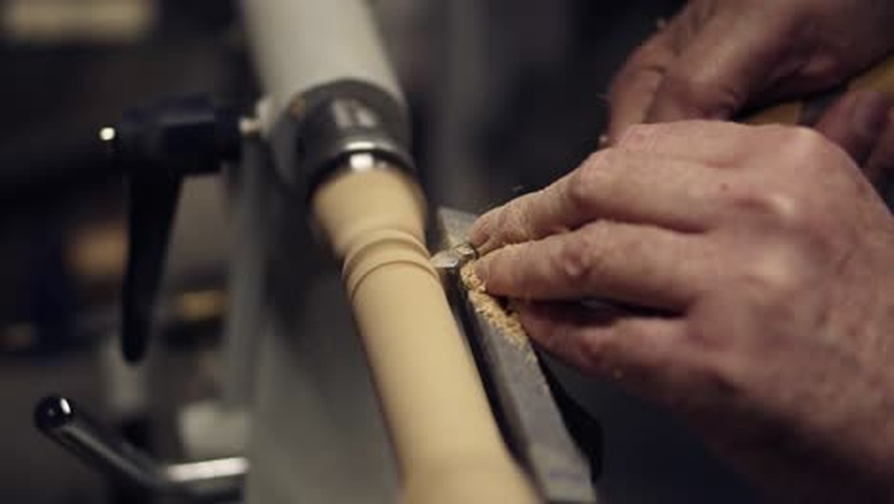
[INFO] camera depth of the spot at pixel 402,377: 44.4 cm
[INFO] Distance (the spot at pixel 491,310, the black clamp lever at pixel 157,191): 15.0 cm
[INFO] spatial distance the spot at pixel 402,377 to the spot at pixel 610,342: 5.7 cm
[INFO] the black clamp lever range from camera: 56.4 cm
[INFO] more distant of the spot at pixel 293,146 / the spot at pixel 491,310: the spot at pixel 293,146
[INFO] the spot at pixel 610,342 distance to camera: 44.7 cm
